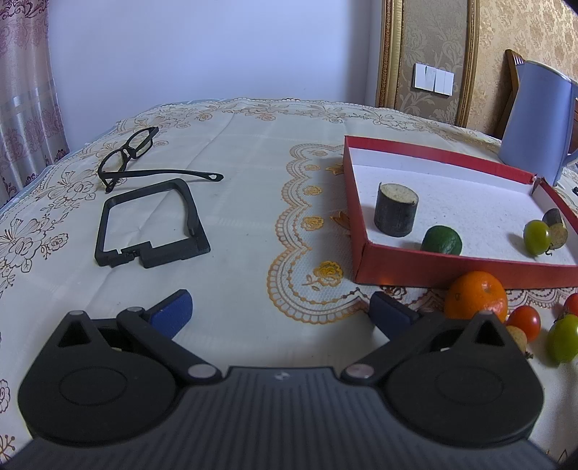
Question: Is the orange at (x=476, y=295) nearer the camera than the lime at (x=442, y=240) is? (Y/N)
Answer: Y

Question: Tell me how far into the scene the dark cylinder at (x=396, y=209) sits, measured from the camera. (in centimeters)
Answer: 18.2 centimeters

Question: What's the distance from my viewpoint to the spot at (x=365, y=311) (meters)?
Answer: 0.146 meters

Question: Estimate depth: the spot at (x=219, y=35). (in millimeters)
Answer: 686 millimeters

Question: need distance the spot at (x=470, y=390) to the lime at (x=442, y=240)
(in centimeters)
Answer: 13.3 centimeters

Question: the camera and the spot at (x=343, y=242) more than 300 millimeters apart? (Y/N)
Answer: N

